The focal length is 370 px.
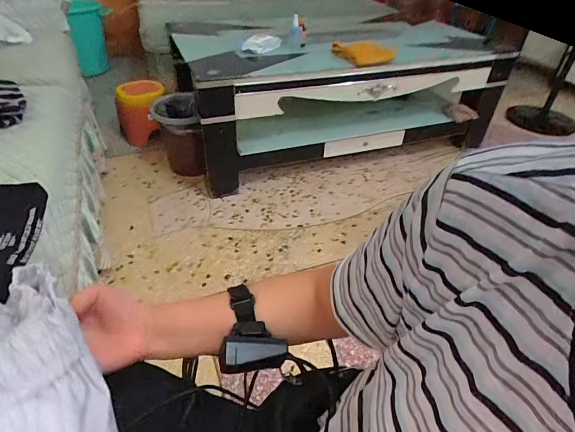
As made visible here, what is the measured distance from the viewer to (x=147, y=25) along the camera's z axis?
67.58 inches

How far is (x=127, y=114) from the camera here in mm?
1729

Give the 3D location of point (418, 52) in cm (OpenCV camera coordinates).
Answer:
(51.1, -63.6, 143.3)

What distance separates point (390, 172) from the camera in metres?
1.659

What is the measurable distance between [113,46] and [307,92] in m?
1.371

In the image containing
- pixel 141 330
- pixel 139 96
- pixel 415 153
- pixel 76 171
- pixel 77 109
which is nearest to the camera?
pixel 141 330

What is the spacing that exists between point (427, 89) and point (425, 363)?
5.043 feet

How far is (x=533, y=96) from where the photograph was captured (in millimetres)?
2051

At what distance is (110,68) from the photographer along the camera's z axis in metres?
2.226

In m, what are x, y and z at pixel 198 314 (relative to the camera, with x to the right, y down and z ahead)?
(-0.100, 0.111, 0.414)

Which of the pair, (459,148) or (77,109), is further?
(459,148)

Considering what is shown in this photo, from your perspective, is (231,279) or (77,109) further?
(77,109)

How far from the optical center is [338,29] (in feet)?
5.749

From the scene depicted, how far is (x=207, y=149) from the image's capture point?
135.6cm

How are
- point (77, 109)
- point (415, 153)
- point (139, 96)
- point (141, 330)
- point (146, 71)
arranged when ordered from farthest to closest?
point (146, 71) > point (415, 153) > point (139, 96) > point (77, 109) > point (141, 330)

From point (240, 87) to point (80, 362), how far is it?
1045 mm

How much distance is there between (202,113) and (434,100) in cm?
100.0

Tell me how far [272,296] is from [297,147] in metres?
1.078

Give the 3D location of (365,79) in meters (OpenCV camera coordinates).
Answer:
(0.284, -0.495, 1.333)

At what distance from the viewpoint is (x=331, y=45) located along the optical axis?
1.329 meters

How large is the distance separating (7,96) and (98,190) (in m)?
0.407

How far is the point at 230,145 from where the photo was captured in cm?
135.1

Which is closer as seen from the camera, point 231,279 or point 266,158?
point 231,279
